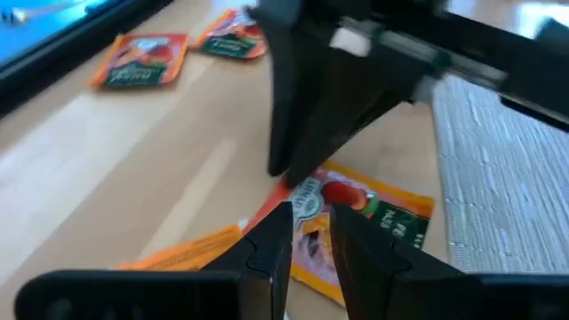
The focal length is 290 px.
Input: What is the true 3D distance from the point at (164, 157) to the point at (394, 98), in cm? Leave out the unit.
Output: 12.9
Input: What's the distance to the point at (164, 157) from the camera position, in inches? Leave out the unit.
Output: 6.7
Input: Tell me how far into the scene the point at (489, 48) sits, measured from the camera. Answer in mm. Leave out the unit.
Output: 96
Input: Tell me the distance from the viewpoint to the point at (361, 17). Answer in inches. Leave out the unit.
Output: 4.5
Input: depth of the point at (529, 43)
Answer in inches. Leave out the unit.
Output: 3.6
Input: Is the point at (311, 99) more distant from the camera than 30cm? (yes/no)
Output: no
